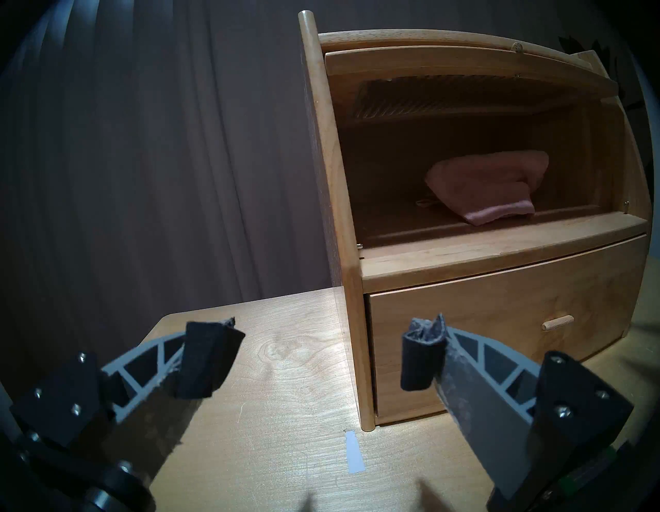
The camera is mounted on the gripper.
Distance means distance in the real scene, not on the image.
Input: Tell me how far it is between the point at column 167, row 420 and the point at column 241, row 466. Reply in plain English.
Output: Straight-line distance, the point at column 167, row 420 to the point at column 241, row 466: 8.8 inches.
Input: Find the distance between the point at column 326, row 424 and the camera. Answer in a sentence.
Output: The point at column 326, row 424 has a depth from the camera of 9.9 inches.
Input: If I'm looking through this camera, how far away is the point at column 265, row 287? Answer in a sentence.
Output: The range from the camera to the point at column 265, row 287 is 45.2 inches.
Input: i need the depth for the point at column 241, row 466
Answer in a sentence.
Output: The point at column 241, row 466 appears at a camera distance of 8.5 inches.
